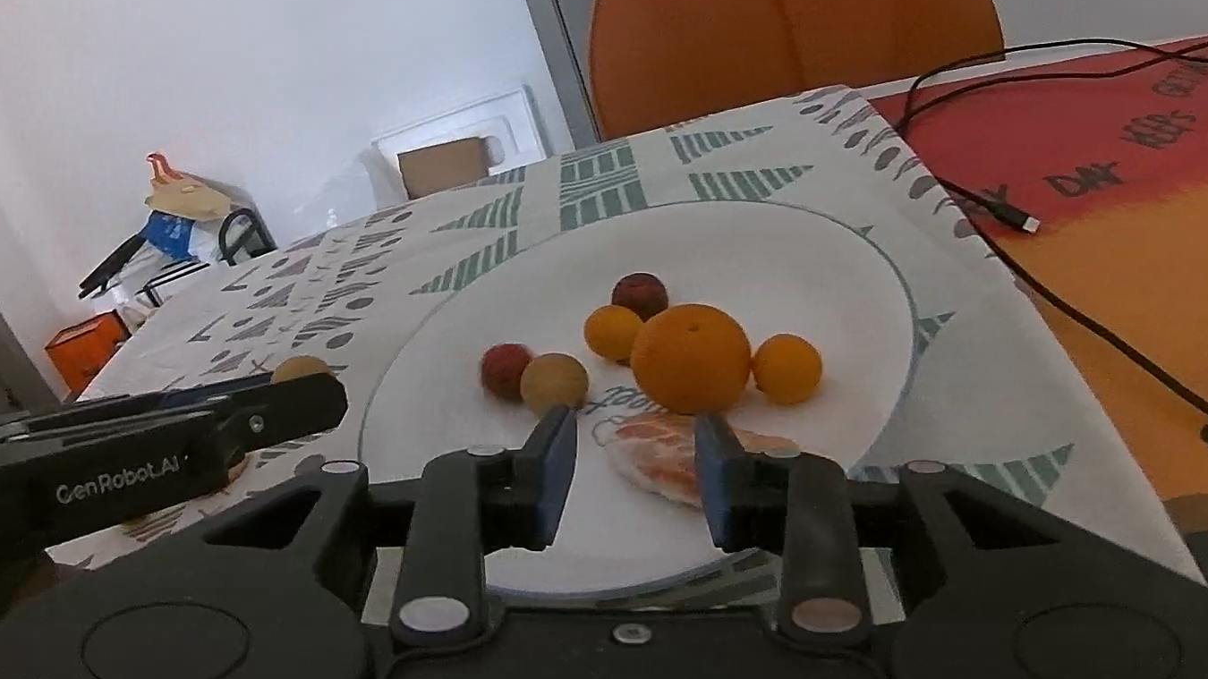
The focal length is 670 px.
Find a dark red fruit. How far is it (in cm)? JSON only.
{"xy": [501, 368], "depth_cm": 26.6}
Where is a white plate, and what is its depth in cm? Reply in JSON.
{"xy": [779, 267], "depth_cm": 27.2}
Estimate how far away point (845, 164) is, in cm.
37.5
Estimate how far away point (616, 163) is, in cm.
48.2
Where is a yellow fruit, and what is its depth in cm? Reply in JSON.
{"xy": [610, 332], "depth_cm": 27.2}
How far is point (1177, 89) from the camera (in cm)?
36.0
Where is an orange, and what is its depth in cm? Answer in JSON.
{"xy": [690, 352], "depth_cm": 22.3}
